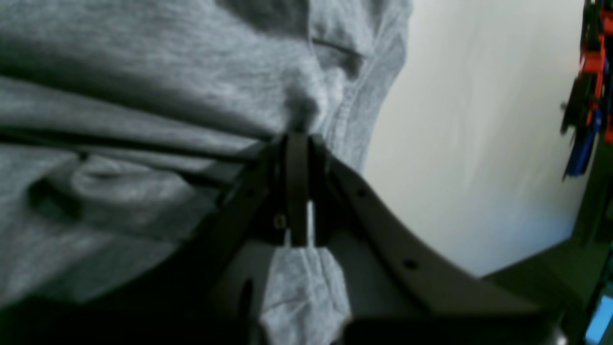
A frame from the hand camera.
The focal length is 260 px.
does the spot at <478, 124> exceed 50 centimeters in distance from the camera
no
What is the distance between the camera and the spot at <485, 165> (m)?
0.253 meters
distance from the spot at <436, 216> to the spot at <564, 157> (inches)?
13.7 inches
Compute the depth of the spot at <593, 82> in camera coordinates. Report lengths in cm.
35.1 centimeters
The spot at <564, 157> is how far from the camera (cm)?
40.3 centimeters
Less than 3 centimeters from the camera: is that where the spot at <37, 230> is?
no
